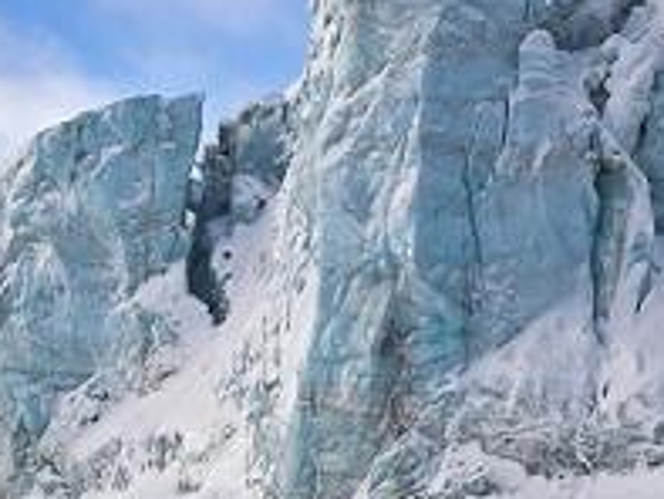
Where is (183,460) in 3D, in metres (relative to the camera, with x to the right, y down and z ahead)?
(-4.34, 6.22, 44.27)

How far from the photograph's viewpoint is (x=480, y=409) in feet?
117

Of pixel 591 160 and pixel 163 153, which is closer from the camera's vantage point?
pixel 591 160

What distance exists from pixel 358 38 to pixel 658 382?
12.5 metres

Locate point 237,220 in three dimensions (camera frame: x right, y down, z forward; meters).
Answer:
(-3.20, -0.97, 51.71)

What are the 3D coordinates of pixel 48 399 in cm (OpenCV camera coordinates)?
(-938, 501, 5034)

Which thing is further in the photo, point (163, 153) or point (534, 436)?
point (163, 153)

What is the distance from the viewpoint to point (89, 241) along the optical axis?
165 ft

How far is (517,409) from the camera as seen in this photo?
35.2 m

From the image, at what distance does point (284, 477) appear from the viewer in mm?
37877

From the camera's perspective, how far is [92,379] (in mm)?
49979

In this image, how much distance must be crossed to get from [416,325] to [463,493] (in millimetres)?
4577

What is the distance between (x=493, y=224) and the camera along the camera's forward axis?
1466 inches

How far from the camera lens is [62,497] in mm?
47879

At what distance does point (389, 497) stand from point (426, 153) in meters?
8.57

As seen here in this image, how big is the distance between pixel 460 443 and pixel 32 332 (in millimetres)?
19767

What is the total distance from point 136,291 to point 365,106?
14.1m

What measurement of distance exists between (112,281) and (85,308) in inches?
49.4

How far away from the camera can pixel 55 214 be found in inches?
1973

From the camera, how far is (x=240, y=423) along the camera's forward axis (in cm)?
4285
